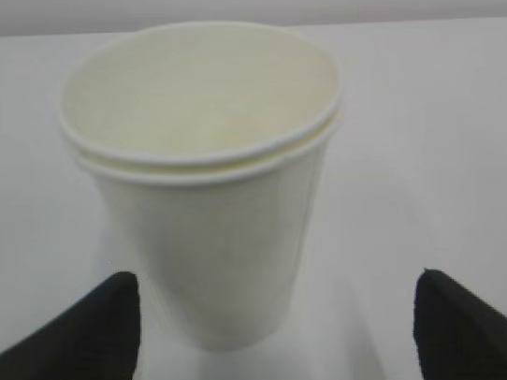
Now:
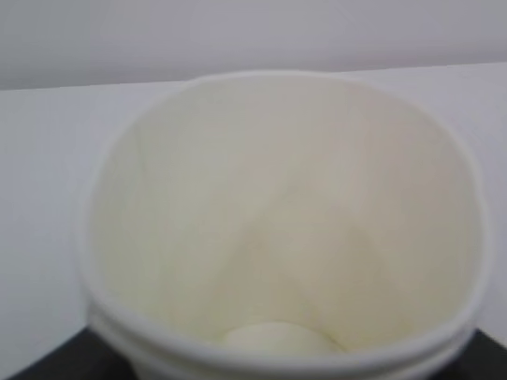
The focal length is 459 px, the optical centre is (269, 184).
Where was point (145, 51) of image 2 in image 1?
[161, 4]
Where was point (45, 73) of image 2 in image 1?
[74, 22]
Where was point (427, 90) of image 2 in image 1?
[408, 45]
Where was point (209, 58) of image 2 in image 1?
[218, 12]
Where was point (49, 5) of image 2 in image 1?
out of view
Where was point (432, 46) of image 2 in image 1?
[421, 5]
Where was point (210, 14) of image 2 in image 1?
out of view
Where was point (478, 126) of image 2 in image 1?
[445, 77]
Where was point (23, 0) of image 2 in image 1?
out of view
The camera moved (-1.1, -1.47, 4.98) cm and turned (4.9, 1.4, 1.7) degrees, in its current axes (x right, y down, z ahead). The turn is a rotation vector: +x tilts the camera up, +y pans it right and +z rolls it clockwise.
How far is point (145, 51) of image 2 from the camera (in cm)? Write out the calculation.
In image 1: (161, 4)
Lens distortion: small
Corrected for the turn = (161, 4) rotated by (-4.9, -1.4, -1.7) degrees = (148, 50)
Disparity in x = 148 - 145 = 3 px, too small to triangulate
Estimated depth ~ 32.4 cm
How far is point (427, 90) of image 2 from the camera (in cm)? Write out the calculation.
In image 1: (408, 45)
Lens distortion: small
Corrected for the turn = (408, 45) rotated by (-4.9, -1.4, -1.7) degrees = (389, 84)
Disparity in x = 389 - 427 = -38 px
Pixels from centre = 389 - 269 = 120 px
Depth = (focal length * move right - pixels from centre * move ahead) / disparity = (459 * (-1.1) - 120 * 4.98) / (-38) = (-504.9 - 597.6) / (-38) = -1102.5 / (-38) = 29.0 cm
